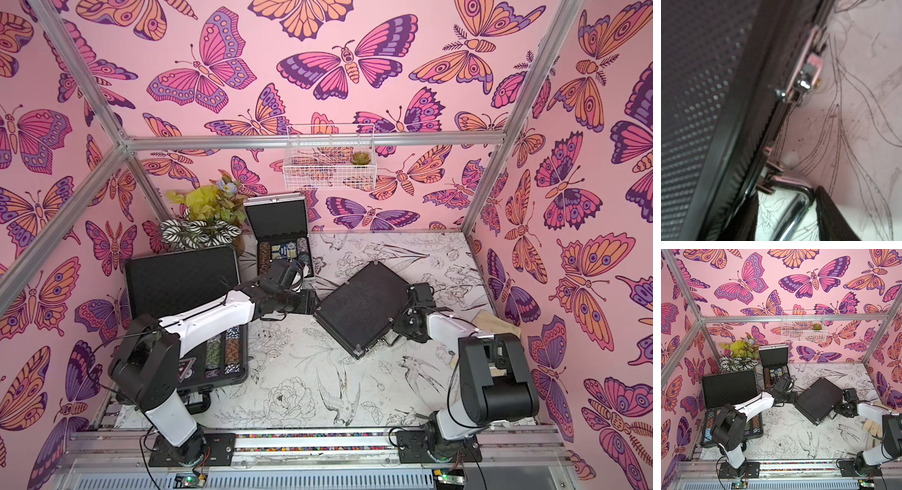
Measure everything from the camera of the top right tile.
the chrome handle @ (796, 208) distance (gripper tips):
0.6 in.
